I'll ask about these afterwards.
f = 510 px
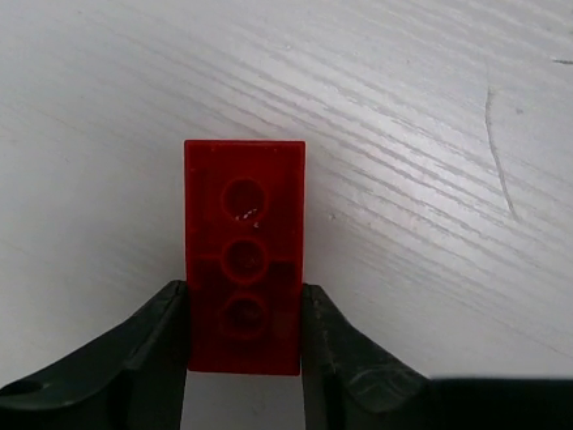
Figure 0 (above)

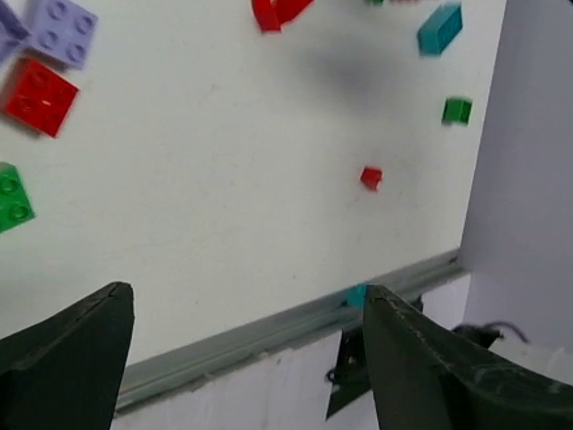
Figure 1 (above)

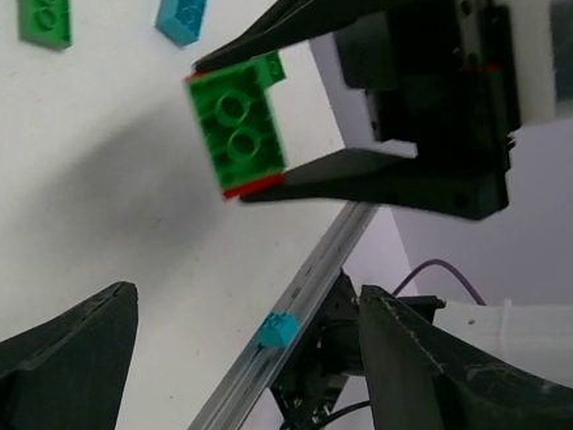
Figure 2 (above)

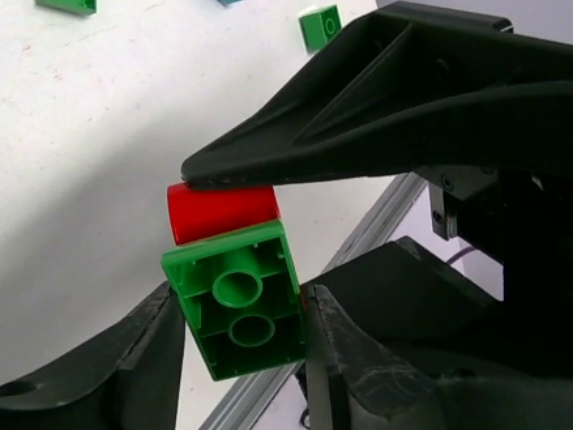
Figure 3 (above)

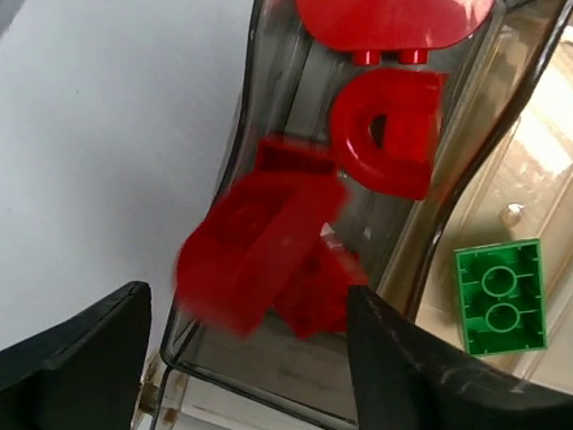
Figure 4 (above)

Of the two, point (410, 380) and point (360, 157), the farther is point (360, 157).
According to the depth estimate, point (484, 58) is 19 centimeters from the camera.
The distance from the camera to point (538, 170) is 22 centimeters.
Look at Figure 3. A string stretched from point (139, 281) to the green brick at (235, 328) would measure 22 centimeters.
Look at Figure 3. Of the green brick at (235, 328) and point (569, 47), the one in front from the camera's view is point (569, 47).
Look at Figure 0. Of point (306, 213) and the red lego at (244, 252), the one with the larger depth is point (306, 213).
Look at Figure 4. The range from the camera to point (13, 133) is 23 centimeters.
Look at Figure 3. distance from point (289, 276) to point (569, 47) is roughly 8 centimeters
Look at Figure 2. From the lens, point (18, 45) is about 33 centimeters away.
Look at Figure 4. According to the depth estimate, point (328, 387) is 20 centimeters from the camera.
